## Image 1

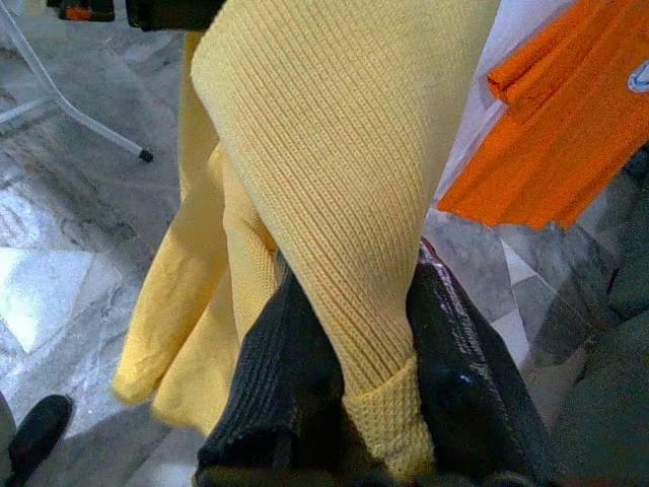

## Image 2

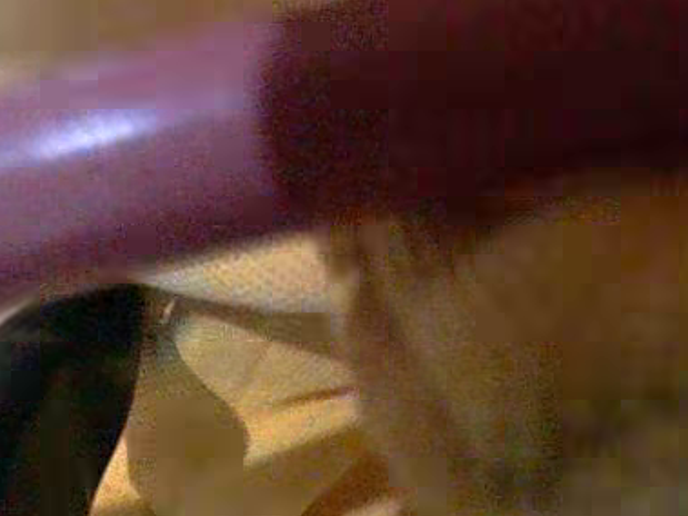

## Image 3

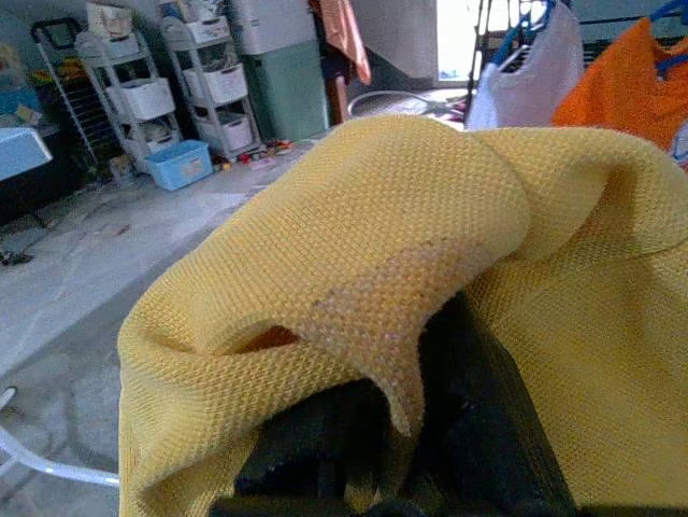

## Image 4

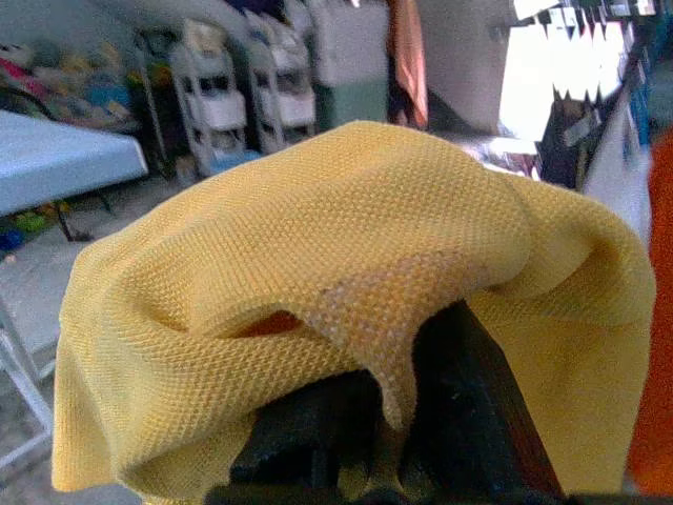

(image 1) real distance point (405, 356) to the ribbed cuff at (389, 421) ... 0.009 m
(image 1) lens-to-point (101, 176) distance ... 1.000 m
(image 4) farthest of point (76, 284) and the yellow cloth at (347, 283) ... point (76, 284)
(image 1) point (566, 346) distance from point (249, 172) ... 1.230 m
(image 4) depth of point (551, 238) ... 0.068 m
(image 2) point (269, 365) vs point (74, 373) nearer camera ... point (74, 373)
